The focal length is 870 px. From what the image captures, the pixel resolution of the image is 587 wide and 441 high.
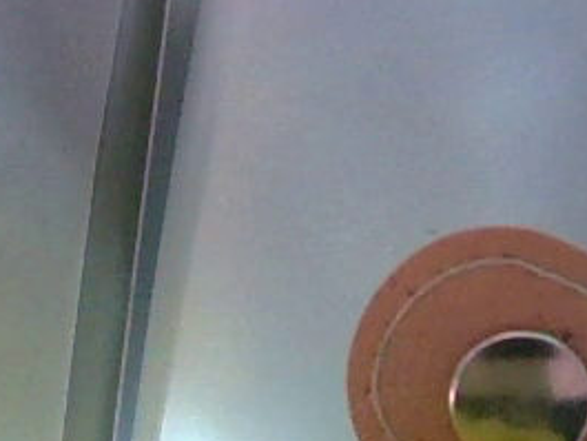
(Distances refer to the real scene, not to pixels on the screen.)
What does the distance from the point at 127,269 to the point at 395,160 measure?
41 mm

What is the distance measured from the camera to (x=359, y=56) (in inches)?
3.60

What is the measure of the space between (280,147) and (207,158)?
0.034ft

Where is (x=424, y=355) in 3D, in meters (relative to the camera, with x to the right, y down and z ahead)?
(0.012, 0.012, 0.076)

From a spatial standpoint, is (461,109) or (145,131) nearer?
(461,109)

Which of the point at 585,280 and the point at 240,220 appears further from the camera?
the point at 240,220

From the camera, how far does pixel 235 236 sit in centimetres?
9.9

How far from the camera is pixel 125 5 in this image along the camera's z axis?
107 millimetres

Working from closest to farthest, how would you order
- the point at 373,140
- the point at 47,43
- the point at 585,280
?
the point at 585,280 < the point at 373,140 < the point at 47,43

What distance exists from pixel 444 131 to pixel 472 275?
0.019 metres

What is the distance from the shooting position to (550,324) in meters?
0.071

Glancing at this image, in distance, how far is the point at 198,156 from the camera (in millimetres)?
103

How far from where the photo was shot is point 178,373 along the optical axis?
0.104m

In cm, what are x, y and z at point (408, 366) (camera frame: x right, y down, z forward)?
(1.0, 1.3, 7.7)

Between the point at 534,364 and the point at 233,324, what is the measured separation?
39mm

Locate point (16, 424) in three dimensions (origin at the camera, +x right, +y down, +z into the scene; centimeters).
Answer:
(-3.7, 2.7, 12.0)

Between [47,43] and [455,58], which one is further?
[47,43]

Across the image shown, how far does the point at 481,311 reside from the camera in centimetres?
7.4

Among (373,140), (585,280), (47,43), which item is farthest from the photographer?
(47,43)

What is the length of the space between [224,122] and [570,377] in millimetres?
49

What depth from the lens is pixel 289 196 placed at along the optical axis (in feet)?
0.314

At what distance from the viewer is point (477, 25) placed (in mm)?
86
